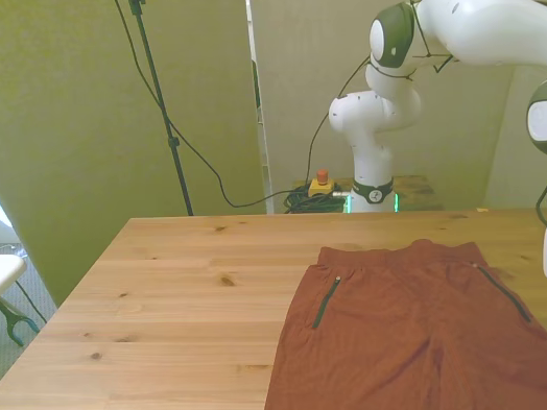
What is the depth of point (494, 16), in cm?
56.2
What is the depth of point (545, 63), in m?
0.590
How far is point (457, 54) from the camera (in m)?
0.622
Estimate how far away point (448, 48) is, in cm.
63.2
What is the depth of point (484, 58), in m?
0.607
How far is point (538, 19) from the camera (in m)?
0.558
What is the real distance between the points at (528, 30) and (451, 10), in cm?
10.9
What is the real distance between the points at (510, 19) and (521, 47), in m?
0.044
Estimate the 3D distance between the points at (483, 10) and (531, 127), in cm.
19.6
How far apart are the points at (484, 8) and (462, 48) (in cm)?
5.6
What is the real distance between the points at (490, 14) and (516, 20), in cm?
3.6
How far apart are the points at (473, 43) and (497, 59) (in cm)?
4.8
